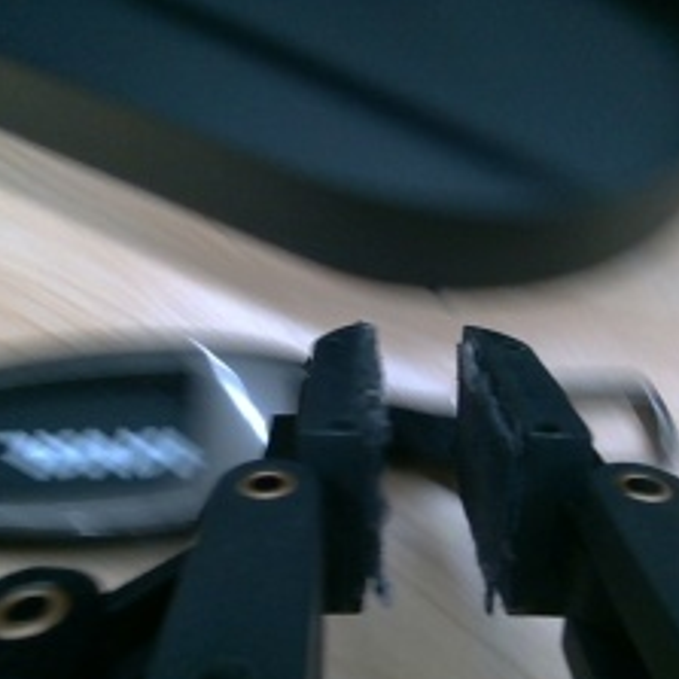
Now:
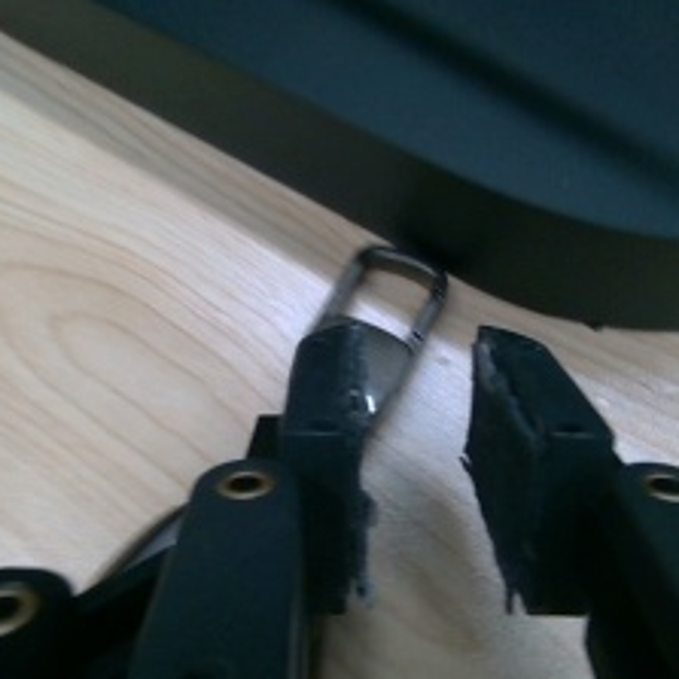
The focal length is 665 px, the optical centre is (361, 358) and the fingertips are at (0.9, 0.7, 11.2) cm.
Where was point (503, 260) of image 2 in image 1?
[356, 244]
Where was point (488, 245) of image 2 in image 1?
[342, 233]
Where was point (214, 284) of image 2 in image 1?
[79, 288]
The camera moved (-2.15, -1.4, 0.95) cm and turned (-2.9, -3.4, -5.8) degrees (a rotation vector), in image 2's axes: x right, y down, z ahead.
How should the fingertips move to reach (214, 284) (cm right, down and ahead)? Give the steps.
In image 1: (79, 288)
Lens distortion: small
Corrected for the turn = (79, 288) rotated by (2.9, 3.4, 5.8) degrees = (132, 230)
Shift in x = 132 − 214 = -82 px
Pixels from centre = 132 − 361 = -229 px
Depth = (focal length × move right − pixels from centre × move ahead) / shift = (665 × (-2.15) − (-229) × 0.95) / (-82) = (-1429.75 − (-217.55)) / (-82) = -1212.2 / (-82) = 14.8 cm
Right of the camera = (x − centre x) × depth / focal length = (214 − 361) × 14.8 / 665 = -3.3 cm
Down from the camera = (y − centre y) × depth / focal length = (284 − 358) × 14.8 / 665 = -1.6 cm
From the fingertips = (right, down, depth) − fingertips = (-3.3, -1.6, 14.8) − (0.9, 0.7, 11.2) = (-4.2, -2.3, 3.6) cm
Between the fingers? no
